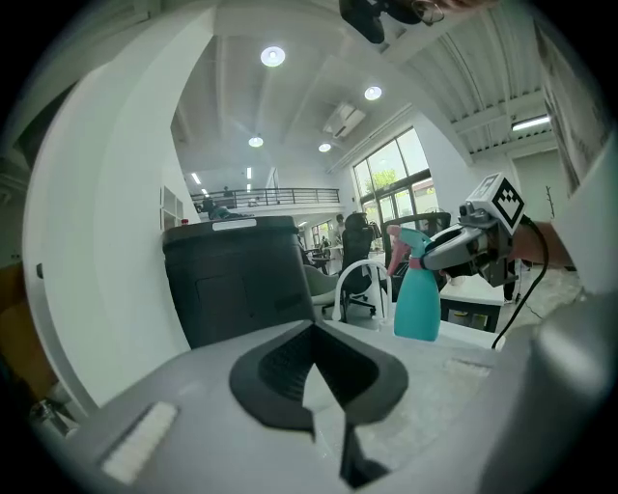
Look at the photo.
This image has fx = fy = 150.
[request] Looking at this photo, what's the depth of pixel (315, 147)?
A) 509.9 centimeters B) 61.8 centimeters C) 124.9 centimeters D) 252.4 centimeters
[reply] A)
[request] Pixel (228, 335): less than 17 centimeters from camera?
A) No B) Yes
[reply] A)
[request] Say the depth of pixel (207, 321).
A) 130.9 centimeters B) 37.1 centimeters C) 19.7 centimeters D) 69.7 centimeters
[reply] B)
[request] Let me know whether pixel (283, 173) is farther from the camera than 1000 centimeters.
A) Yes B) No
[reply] B)
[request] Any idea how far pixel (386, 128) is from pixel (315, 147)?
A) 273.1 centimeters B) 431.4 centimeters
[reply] A)
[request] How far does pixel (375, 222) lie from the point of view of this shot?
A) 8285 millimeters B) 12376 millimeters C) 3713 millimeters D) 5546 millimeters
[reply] D)
